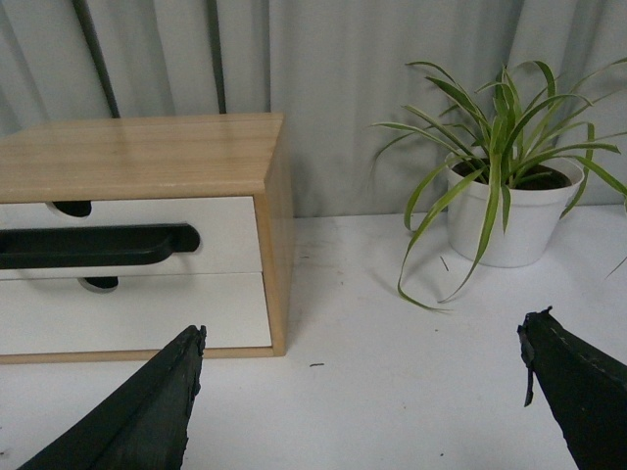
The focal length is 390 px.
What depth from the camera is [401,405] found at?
14.95 inches

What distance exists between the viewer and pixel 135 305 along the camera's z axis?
1.296 feet

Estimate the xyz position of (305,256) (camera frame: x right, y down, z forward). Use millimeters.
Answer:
(-14, 26, 618)

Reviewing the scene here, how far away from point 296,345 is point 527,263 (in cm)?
36.3

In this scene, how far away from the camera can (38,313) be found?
0.40 metres

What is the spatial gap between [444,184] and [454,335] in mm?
313

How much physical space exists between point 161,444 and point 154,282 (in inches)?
12.80

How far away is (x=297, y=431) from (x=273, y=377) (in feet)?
0.22

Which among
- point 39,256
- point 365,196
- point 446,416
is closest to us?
point 39,256

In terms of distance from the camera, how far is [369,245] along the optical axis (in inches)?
25.18

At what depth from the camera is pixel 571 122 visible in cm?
58.6

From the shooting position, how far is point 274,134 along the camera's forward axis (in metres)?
0.45

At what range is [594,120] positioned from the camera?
586 millimetres

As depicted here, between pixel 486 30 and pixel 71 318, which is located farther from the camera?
pixel 486 30

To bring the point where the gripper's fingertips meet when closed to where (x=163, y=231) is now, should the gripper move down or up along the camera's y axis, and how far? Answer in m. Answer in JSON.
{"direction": "up", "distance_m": 0.030}

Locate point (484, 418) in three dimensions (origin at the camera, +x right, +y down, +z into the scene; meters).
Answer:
(0.161, 0.169, 0.365)

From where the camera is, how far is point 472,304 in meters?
0.50

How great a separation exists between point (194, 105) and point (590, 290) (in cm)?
61.3

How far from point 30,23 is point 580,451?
2.310 feet

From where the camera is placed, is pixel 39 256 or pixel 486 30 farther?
pixel 486 30

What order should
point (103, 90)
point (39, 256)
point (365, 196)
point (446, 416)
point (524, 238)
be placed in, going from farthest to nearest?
point (365, 196)
point (103, 90)
point (524, 238)
point (446, 416)
point (39, 256)

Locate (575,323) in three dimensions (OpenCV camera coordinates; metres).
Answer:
(0.316, 0.101, 0.466)

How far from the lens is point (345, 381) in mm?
407

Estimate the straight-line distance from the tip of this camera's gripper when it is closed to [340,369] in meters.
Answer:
0.34

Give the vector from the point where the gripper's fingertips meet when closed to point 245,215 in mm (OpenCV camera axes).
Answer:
(-67, -43, 238)

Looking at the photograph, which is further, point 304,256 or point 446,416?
point 304,256

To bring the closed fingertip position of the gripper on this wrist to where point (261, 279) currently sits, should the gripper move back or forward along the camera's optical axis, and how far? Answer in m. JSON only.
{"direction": "forward", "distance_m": 0.276}
